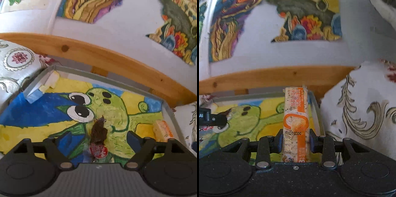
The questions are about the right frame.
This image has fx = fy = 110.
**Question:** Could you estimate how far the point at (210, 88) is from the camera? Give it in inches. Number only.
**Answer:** 12.6

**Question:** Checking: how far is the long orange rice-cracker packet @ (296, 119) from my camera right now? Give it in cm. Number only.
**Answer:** 12.9

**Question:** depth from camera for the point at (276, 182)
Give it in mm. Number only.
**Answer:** 42

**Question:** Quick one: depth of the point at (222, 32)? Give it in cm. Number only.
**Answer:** 32.0

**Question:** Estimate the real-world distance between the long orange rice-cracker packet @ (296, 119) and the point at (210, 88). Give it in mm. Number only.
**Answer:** 369

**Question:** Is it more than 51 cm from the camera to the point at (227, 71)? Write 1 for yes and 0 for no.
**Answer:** 0

